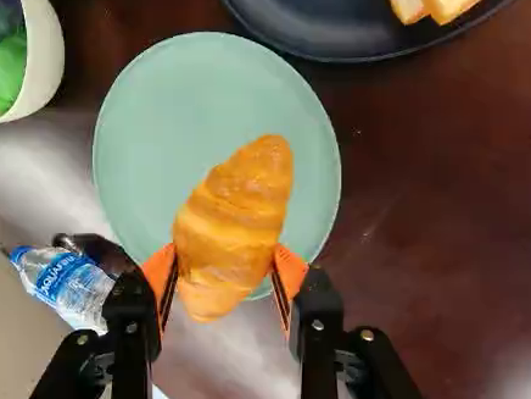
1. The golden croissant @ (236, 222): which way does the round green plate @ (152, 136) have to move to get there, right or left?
right
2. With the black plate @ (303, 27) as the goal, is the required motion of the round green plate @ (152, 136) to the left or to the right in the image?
right
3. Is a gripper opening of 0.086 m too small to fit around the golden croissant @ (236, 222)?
no
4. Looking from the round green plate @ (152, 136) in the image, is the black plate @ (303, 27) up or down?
up
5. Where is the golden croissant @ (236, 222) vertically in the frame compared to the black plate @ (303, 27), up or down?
down
